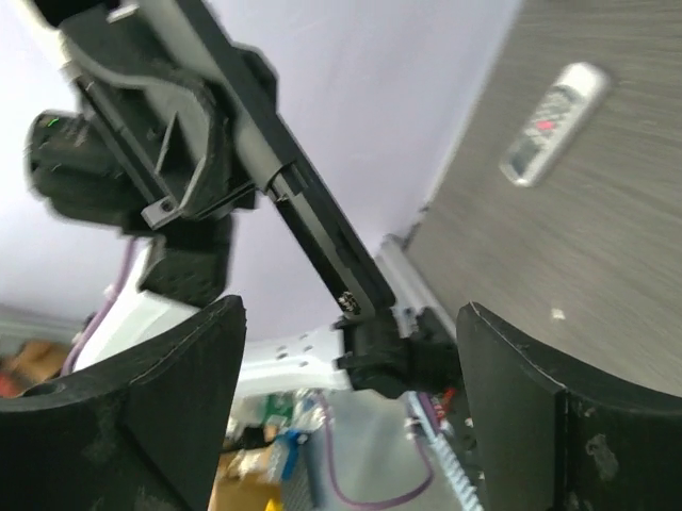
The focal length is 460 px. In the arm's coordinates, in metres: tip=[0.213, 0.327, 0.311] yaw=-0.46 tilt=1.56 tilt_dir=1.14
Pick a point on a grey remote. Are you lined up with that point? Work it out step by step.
Grey remote: pixel (553, 122)
Spot straight below the gripper: right of the image
Error right in the image ≈ -0.056 m
Error up in the image ≈ 0.327 m
Image right, in the arm's axes = (cos(yaw), sin(yaw)) = (cos(-0.46), sin(-0.46)) = (0.896, -0.444)
Image up, in the arm's axes = (-sin(yaw), cos(yaw)) = (0.444, 0.896)
Move = error right × image right + error up × image up = -0.056 × (0.896, -0.444) + 0.327 × (0.444, 0.896) = (0.095, 0.318) m
New position = tip + move = (0.213, 0.327) + (0.095, 0.318) = (0.308, 0.645) m
Distance to move = √(0.095² + 0.318²) = 0.332 m
Lined up (within 0.02 m)? 0.332 ≥ 0.02, so no
